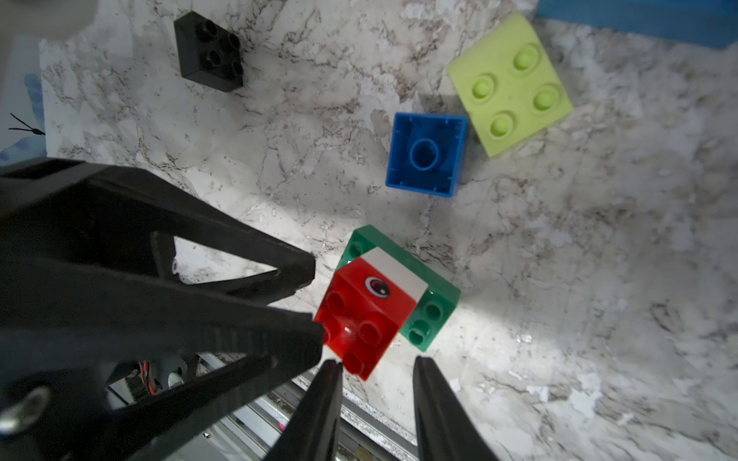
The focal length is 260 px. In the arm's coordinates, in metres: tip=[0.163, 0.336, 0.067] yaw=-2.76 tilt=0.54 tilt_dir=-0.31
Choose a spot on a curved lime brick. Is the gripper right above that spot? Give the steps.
Curved lime brick: at (513, 97)
Where the gripper would land: (375, 372)
Error right in the image ≈ 0.042 m
Error up in the image ≈ 0.099 m
Image right, in the arm's axes = (cos(yaw), sin(yaw)) = (cos(-2.76), sin(-2.76)) = (-0.928, -0.372)
Image up, in the arm's axes = (-sin(yaw), cos(yaw)) = (0.372, -0.928)
Move = error right × image right + error up × image up = 0.042 × (-0.928, -0.372) + 0.099 × (0.372, -0.928) = (-0.002, -0.107) m
Target = tip + move = (0.163, 0.336) + (-0.002, -0.107) = (0.161, 0.229) m
Distance to move = √((-0.002)² + (-0.107)²) = 0.107 m
Lined up (within 0.02 m)? 0.107 ≥ 0.02, so no
